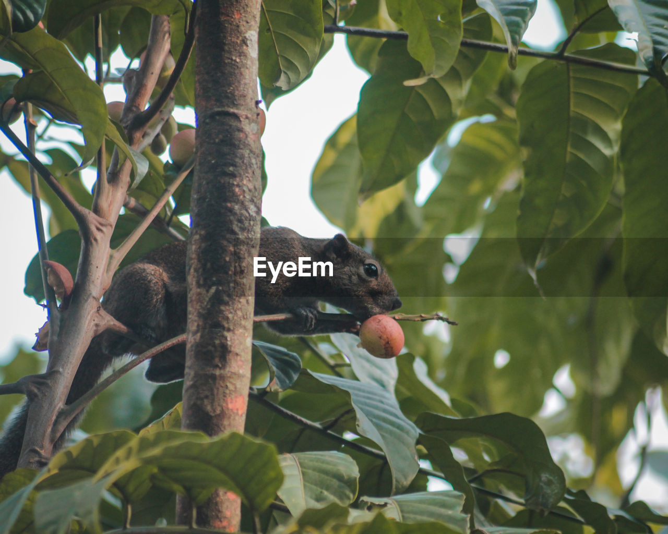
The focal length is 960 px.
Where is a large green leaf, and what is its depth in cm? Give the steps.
Position in the image: (569, 148)
Edges: (533, 268), (593, 50)
Apparent size = √((593 - 533)² + (268 - 50)²) = 226 px
True size ≈ 15.5 cm
Distance from the camera = focal length × true size / apparent size = 960 × 15.5 / 226 = 65.8 cm
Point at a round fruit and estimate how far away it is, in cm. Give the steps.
Position in the image: (381, 336)
Edges: (362, 322), (400, 350)
Apparent size = √((400 - 362)² + (350 - 322)²) = 47 px
True size ≈ 2.6 cm
Distance from the camera = focal length × true size / apparent size = 960 × 2.6 / 47 = 53.1 cm
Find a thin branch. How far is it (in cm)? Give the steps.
Position in the image: (377, 452)
Edges: (248, 396), (582, 524)
Apparent size = √((582 - 248)² + (524 - 396)²) = 358 px
True size ≈ 21.2 cm
Distance from the camera = focal length × true size / apparent size = 960 × 21.2 / 358 = 56.8 cm
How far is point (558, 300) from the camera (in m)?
0.949
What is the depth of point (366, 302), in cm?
77.1
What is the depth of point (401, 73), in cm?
64.7
